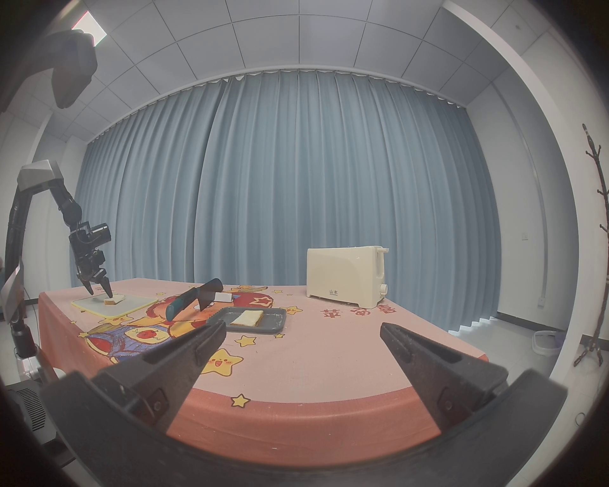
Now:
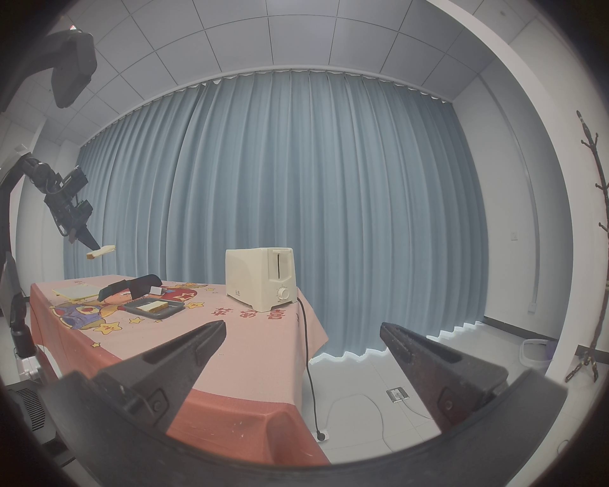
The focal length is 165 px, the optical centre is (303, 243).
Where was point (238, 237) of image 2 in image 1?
[275, 236]
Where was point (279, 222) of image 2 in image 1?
[318, 222]
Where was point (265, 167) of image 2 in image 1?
[300, 166]
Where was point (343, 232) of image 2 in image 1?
[378, 232]
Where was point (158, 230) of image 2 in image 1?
[183, 230]
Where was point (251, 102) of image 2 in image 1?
[279, 101]
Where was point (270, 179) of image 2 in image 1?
[306, 179]
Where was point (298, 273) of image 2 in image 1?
hidden
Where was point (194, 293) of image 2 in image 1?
[267, 297]
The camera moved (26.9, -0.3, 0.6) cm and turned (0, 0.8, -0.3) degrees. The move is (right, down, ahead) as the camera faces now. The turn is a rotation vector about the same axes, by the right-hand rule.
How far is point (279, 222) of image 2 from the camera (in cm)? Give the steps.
Same point in image 1: (318, 222)
Lens distortion: small
Without the rotation = (318, 222) rotated by (0, -0.8, 0.3) degrees = (316, 222)
Disparity in x = 316 - 279 = 37 px
Pixels from centre = 316 - 303 = 13 px
Depth = (focal length · move right - pixels from centre · move ahead) / disparity = (165 · 26.9 - 13 · 0.6) / 37 = (4438.5 - 7.8) / 37 = 4430.7 / 37 = 119.7 cm
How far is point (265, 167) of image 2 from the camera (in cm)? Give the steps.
Same point in image 1: (300, 166)
Lens distortion: too large to triangulate
Estimated depth ≈ 121.9 cm
